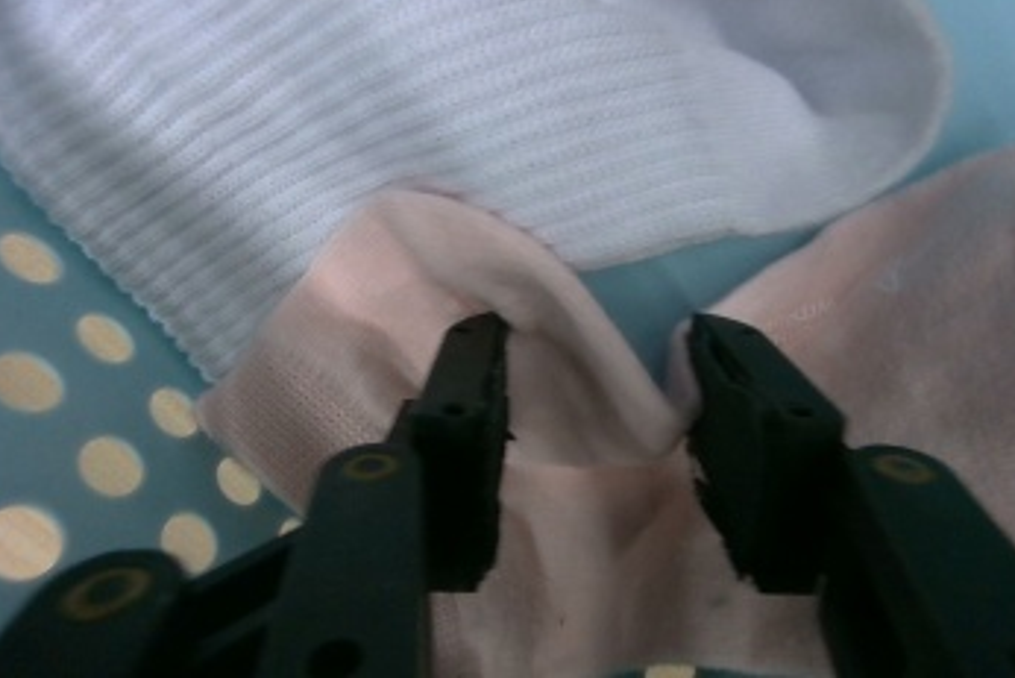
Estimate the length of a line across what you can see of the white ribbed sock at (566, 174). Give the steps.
Physical span ≈ 13.1 cm
Edge pixels: (13, 174), (899, 174)
Span in the image = 899 - 13 = 886 px
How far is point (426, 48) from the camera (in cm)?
8.2
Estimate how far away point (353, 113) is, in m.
0.089
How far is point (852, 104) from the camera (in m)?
0.090
